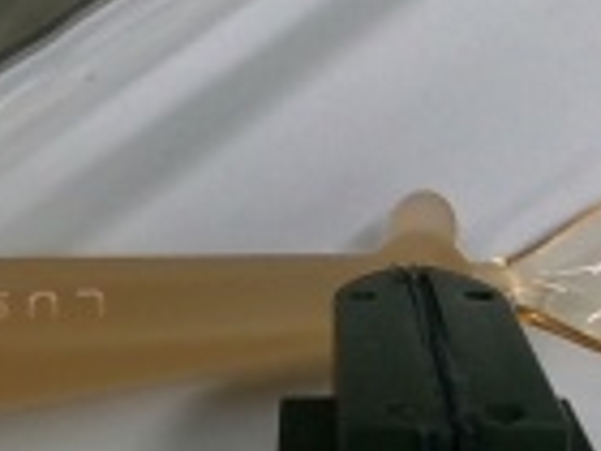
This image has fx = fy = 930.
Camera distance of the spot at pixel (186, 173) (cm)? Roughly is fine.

Roughly 13 cm.

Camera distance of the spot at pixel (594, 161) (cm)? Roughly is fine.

Roughly 13 cm.

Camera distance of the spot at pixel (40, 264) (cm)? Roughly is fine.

Roughly 11 cm.

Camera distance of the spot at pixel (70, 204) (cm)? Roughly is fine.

Roughly 13 cm.

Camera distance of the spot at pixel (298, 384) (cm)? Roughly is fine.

Roughly 11 cm.

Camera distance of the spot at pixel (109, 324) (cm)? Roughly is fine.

Roughly 11 cm.

